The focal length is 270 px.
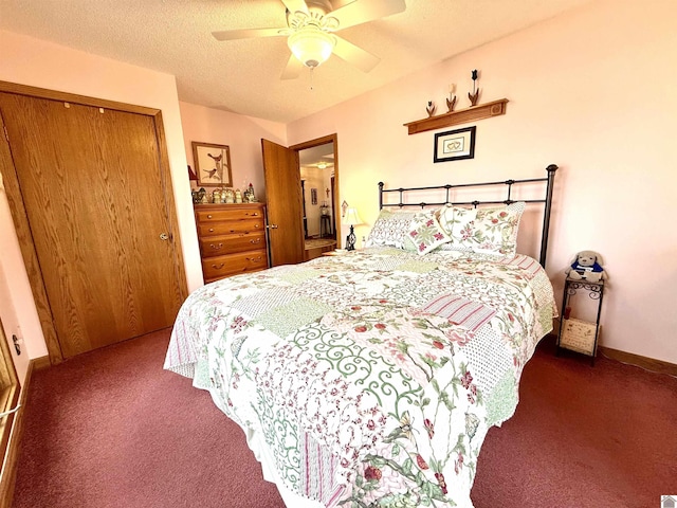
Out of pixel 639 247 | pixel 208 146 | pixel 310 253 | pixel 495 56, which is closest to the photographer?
pixel 639 247

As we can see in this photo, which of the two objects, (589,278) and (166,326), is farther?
(166,326)

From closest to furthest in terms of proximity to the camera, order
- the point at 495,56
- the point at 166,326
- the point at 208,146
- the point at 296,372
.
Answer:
the point at 296,372, the point at 495,56, the point at 166,326, the point at 208,146

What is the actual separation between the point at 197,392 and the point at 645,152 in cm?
329

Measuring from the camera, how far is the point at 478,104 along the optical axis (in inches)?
91.0

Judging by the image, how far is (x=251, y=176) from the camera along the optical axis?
383 cm

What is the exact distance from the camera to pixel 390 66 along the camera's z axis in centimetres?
250

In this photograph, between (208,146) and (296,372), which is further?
(208,146)

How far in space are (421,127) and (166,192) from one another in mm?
2566

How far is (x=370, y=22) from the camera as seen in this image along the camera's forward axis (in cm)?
186

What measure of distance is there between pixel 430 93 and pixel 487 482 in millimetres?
2906

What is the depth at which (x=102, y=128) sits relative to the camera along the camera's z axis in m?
2.23

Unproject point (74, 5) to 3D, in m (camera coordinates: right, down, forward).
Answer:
(-1.59, -1.49, 1.62)

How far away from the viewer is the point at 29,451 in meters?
1.38

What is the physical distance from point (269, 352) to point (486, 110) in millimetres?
2531

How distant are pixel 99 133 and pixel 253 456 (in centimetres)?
268

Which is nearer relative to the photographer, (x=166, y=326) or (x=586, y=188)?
(x=586, y=188)

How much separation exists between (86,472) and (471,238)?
261 centimetres

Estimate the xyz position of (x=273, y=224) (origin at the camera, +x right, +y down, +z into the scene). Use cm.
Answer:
(-89, -40, 367)

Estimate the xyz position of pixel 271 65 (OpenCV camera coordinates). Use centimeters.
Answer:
(-59, -166, 237)

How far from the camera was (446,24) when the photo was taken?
1.93 meters

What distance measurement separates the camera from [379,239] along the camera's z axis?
2518 millimetres

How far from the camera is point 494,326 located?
1.08 metres
